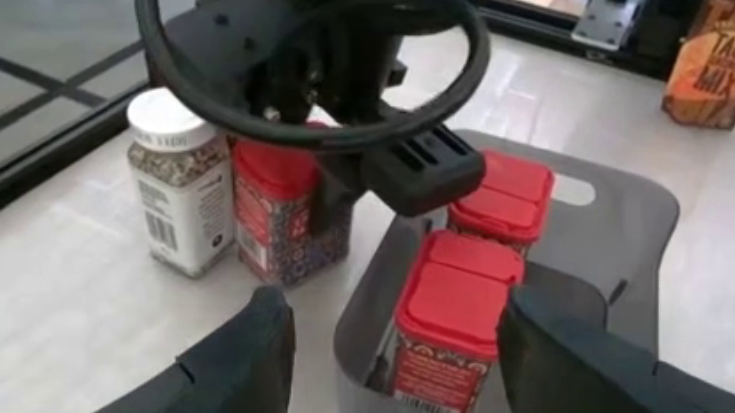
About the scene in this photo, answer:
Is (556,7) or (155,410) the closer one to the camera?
(155,410)

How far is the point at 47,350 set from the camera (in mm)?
303

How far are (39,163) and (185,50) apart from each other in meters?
0.251

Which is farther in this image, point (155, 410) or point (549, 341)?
point (549, 341)

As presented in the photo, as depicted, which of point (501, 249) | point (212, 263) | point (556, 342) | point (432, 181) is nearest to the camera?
point (556, 342)

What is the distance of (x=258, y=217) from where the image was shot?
32.9cm

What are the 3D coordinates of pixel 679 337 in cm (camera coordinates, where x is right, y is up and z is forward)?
(19.1, -8.1, 35.8)

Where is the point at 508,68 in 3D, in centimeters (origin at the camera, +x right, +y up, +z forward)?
(15.3, 15.1, 63.8)

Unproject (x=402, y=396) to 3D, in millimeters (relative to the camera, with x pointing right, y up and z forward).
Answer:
(16, -90, 272)

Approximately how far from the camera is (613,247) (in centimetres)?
36.8

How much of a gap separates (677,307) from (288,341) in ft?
1.182

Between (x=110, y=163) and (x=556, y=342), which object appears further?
(x=110, y=163)

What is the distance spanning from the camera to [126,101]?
0.471m

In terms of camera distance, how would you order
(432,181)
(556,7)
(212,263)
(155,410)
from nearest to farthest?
(155,410) → (432,181) → (212,263) → (556,7)

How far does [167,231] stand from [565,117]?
39.3 centimetres

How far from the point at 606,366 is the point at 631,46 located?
0.684 m

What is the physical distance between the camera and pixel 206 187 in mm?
331

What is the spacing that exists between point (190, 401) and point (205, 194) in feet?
0.923

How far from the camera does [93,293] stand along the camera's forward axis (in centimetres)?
33.6

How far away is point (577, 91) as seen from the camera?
0.608m

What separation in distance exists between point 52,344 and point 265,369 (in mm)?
283

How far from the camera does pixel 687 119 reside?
0.581 meters

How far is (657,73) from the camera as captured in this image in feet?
2.143
